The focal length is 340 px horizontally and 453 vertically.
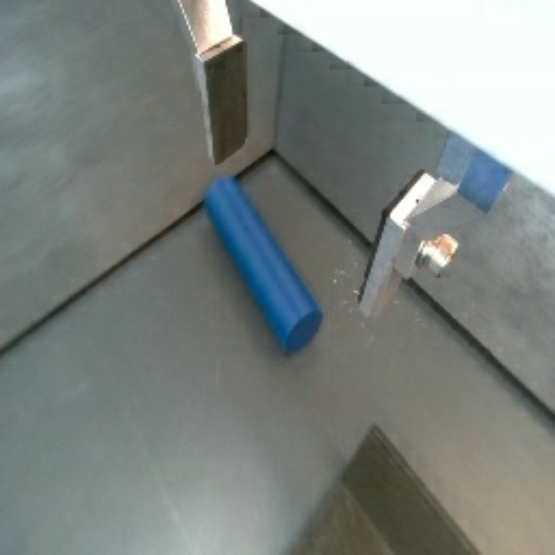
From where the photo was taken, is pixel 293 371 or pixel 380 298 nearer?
pixel 380 298

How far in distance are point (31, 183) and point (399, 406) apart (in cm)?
34.9

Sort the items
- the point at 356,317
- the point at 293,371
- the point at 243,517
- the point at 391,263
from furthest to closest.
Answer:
the point at 356,317
the point at 293,371
the point at 243,517
the point at 391,263

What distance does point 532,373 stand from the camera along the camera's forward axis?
0.872 feet

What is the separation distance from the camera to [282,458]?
25.6 centimetres

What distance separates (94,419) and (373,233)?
28.2cm

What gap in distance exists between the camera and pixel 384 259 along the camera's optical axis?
118 millimetres

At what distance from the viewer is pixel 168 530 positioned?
0.773ft

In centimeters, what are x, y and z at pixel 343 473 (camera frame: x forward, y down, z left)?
(24.1, 10.4, -5.2)

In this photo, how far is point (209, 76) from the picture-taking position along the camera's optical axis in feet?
0.47

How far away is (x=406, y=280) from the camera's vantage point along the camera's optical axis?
328mm

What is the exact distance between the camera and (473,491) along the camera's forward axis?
0.24 metres

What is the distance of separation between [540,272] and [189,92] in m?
0.35

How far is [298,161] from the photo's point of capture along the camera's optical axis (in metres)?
0.39

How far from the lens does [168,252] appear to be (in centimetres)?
35.3

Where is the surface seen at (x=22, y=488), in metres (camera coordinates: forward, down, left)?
(0.250, 0.117, 0.184)

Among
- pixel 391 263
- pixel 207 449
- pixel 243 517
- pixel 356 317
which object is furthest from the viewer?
pixel 356 317

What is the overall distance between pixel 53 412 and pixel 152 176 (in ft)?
0.61

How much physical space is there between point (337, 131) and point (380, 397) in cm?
21.4

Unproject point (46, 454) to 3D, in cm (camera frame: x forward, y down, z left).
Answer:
(26.1, 10.2, 17.4)

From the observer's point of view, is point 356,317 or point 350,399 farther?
point 356,317

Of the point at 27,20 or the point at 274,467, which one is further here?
the point at 27,20

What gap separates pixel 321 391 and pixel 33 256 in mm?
272
